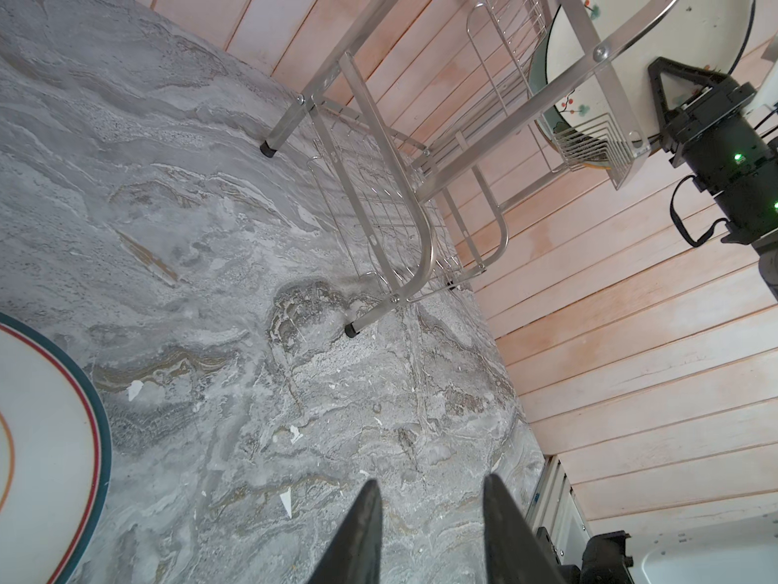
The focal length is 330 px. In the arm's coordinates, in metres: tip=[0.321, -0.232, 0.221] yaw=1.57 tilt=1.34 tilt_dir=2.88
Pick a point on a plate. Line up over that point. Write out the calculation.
Plate: pixel (39, 434)
Spot straight below the gripper: (159, 574)
Offset right in the picture: about -0.084 m
Offset up in the picture: about 0.047 m
Picture right, in the arm's axes = (cos(yaw), sin(yaw)) = (cos(1.57), sin(1.57)) = (0.001, 1.000)
Picture up, in the arm's axes = (-sin(yaw), cos(yaw)) = (-1.000, 0.001)
Move = offset right * picture right + offset up * picture up = -0.084 * (0.001, 1.000) + 0.047 * (-1.000, 0.001) = (-0.047, -0.084) m
Goal = tip + move = (0.321, -0.232) + (-0.047, -0.084) = (0.274, -0.316) m
Distance to move = sqrt((-0.047)^2 + (-0.084)^2) = 0.096 m
Lined up already (within 0.02 m)? 0.096 >= 0.02, so no
